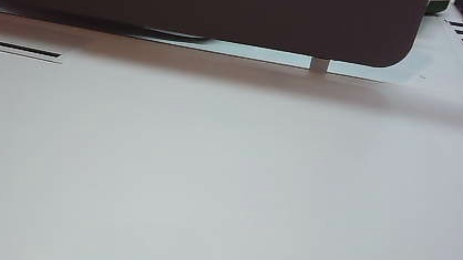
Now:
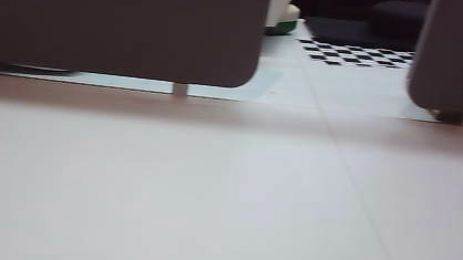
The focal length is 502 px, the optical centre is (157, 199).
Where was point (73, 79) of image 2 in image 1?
[208, 47]
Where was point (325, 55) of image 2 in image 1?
out of view
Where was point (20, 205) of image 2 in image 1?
[160, 168]
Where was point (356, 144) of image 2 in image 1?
out of view
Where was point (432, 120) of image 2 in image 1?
out of view
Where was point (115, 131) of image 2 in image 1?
[251, 103]
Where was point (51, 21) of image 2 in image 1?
out of view
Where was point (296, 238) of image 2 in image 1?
[454, 237]
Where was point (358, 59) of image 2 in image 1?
out of view
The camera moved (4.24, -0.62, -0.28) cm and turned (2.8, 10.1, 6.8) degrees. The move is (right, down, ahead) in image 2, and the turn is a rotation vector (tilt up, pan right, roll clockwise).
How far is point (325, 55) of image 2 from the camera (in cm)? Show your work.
Same point in image 1: out of view, so can't triangulate
Estimated depth ≈ 99.3 cm
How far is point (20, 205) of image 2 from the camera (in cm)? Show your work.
Same point in image 1: (160, 168)
Lens distortion: small
With the camera's turn undone = (160, 168) rotated by (-2.8, -10.1, -6.8) degrees = (69, 197)
Parallax in x = 69 - 20 = 49 px
Pixels from centre = 69 - 157 = -88 px
Depth = (focal length * move right - pixels from centre * move ahead) / parallax = (502 * 4.24 - (-88) * (-0.28)) / 49 = (2128.48 - 24.64) / 49 = 2103.84 / 49 = 42.9 cm
